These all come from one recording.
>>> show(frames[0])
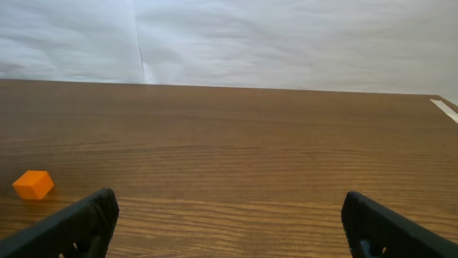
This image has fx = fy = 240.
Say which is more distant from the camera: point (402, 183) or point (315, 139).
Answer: point (315, 139)
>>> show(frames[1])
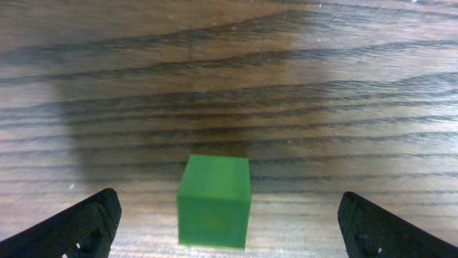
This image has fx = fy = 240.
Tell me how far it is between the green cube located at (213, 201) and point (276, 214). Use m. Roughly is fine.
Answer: 0.05
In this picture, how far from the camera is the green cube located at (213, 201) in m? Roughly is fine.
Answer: 0.08
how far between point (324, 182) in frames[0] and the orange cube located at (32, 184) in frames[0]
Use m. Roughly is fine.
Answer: 0.39
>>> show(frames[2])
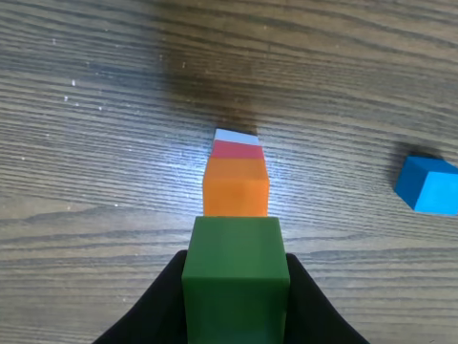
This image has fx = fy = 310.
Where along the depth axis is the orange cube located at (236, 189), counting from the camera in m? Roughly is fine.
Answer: 0.12
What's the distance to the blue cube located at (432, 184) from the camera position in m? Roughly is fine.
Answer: 0.17
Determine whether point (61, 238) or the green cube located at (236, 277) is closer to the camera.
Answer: green cube located at (236, 277)
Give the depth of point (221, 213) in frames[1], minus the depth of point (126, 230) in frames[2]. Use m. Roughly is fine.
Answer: -0.14
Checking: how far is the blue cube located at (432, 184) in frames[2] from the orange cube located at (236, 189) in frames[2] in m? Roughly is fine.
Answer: 0.13
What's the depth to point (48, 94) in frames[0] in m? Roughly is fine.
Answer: 0.57
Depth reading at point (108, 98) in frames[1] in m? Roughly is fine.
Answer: 0.09
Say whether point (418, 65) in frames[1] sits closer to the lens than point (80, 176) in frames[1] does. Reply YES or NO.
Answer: YES
